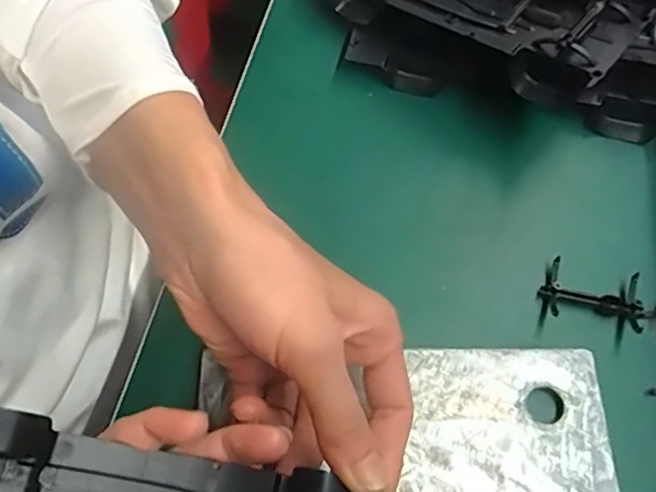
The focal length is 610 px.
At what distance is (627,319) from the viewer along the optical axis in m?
0.33

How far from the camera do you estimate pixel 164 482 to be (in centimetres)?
21.2

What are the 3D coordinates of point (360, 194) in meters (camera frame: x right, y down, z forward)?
(0.019, -0.030, 0.361)

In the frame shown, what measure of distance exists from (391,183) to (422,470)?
0.532ft

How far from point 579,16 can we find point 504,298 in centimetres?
15.6

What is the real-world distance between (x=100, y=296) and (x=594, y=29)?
12.72 inches

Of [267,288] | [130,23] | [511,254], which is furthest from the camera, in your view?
[511,254]

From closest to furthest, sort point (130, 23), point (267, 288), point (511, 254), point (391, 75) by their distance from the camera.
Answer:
point (267, 288) → point (130, 23) → point (511, 254) → point (391, 75)

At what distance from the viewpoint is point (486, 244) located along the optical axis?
0.34m

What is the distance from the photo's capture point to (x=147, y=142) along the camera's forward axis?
252 mm

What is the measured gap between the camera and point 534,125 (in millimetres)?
368

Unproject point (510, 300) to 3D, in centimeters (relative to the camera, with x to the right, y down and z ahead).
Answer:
(9.7, 2.9, 32.8)

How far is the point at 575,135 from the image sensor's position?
37.2 cm

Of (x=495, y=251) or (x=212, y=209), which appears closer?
(x=212, y=209)

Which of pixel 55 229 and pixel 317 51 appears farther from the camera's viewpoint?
pixel 317 51

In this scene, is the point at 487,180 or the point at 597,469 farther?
the point at 487,180

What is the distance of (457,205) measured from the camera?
35.2cm

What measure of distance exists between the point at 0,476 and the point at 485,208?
0.27 meters

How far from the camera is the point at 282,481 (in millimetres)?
228

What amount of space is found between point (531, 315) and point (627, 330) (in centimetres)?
5.1

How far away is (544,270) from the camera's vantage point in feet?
1.10

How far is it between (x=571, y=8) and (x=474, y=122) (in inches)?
3.08

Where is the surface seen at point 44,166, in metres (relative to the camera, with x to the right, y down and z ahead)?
(-0.138, -0.039, 0.289)
